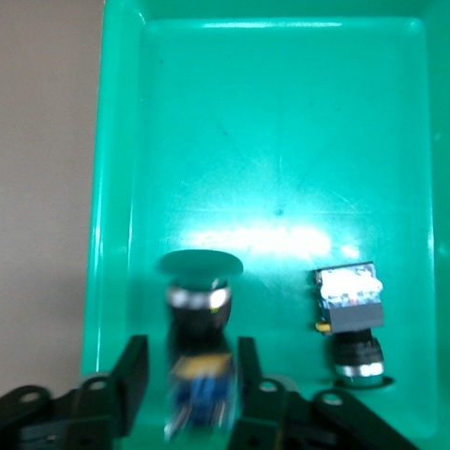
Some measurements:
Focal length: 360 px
alignment offset from the gripper axis to the blurred green-capped button @ (200,309): Right: 0.1 inches, up: 0.9 inches
